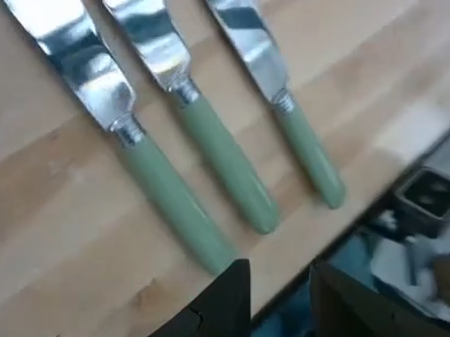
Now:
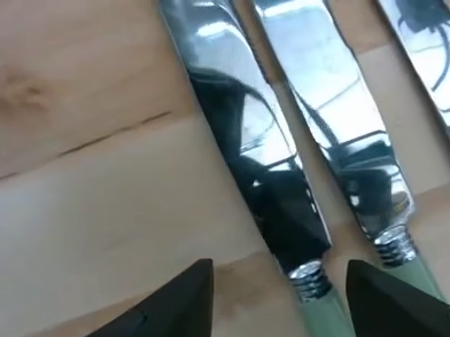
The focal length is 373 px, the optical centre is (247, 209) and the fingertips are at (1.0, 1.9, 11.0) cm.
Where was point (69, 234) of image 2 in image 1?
out of view
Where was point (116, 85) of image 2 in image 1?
out of view
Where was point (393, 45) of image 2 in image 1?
out of view
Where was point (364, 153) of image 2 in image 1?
[146, 15]
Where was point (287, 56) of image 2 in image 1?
out of view
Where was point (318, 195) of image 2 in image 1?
[118, 58]
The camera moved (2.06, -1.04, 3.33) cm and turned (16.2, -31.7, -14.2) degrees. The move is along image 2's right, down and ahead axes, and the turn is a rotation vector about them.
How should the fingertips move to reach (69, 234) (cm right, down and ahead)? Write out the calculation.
Same point in image 1: out of view, so can't triangulate
Estimated depth ≈ 10.6 cm
Right of the camera = (x − centre x) × depth ÷ focal length = (69 − 247) × 10.6 ÷ 373 = -5.1 cm
Down from the camera = (y − centre y) × depth ÷ focal length = (234 − 209) × 10.6 ÷ 373 = 0.7 cm
Offset = (right, down, depth) − fingertips = (-5.1, 0.7, 10.6) − (1.0, 1.9, 11.0) = (-6.1, -1.2, -0.4) cm
Between the fingers? no
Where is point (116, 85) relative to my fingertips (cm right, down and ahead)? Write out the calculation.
Same point in image 1: out of view, so can't triangulate
Estimated depth ≈ 9.4 cm
Right of the camera = (x − centre x) × depth ÷ focal length = (116 − 247) × 9.4 ÷ 373 = -3.3 cm
Down from the camera = (y − centre y) × depth ÷ focal length = (85 − 209) × 9.4 ÷ 373 = -3.1 cm
Offset = (right, down, depth) − fingertips = (-3.3, -3.1, 9.4) − (1.0, 1.9, 11.0) = (-4.3, -5.0, -1.6) cm
Between the fingers? no
